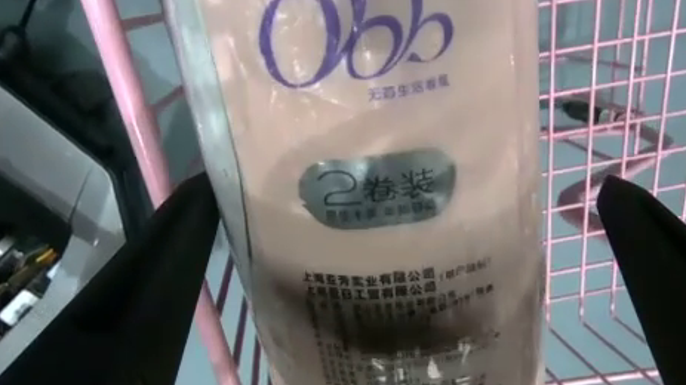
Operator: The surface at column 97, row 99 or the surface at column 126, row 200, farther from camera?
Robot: The surface at column 97, row 99
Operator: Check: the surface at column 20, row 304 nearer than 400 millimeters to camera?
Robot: No
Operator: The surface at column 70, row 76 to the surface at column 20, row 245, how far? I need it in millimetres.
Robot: 266 millimeters
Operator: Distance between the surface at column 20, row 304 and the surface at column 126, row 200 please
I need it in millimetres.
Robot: 264 millimeters
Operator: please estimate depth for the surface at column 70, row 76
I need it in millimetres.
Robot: 785 millimeters
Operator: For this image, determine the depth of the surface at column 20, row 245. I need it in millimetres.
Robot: 736 millimeters
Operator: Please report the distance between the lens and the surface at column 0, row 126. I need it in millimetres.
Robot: 606 millimeters
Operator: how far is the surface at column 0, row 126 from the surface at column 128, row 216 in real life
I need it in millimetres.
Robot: 177 millimeters
